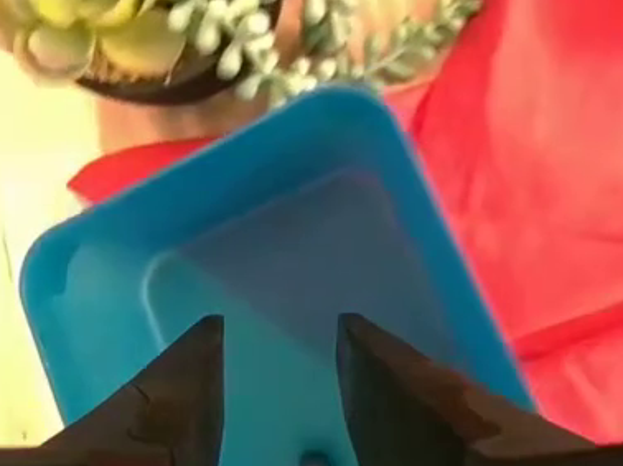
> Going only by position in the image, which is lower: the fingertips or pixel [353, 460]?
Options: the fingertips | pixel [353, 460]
pixel [353, 460]
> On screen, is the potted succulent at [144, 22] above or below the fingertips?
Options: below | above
above
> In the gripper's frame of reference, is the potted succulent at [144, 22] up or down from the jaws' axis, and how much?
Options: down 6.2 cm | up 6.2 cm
up 6.2 cm
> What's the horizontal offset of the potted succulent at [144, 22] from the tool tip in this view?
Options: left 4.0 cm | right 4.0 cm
left 4.0 cm
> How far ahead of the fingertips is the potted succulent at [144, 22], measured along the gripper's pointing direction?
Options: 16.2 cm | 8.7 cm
8.7 cm
